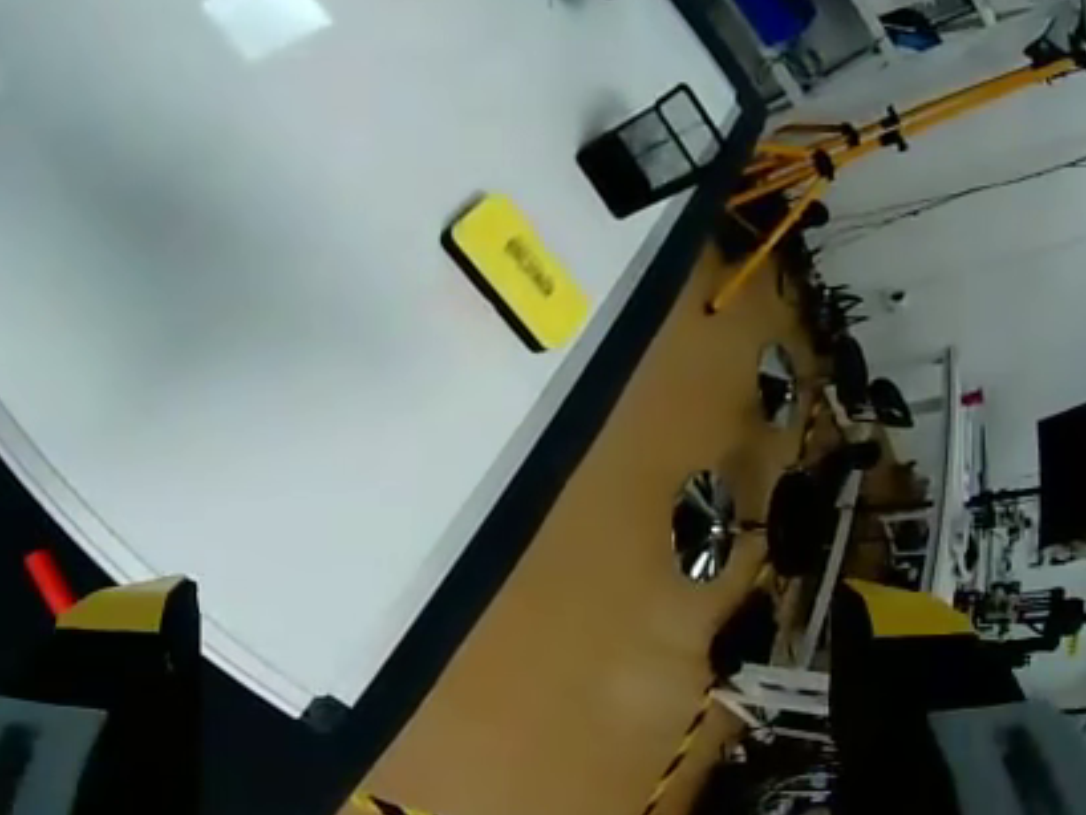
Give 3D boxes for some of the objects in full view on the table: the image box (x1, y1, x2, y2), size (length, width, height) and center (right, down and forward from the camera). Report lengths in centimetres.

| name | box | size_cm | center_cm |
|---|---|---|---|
| yellow whiteboard eraser | [443, 194, 589, 350] | [11.0, 5.6, 2.7] | [-2.0, -8.7, 37.2] |

